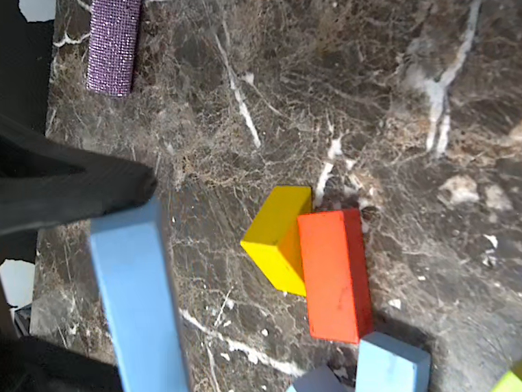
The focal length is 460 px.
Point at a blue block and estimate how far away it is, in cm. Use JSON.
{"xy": [127, 247], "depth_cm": 9.6}
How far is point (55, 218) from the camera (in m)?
0.099
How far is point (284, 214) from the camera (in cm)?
25.4
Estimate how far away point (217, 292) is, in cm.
32.1
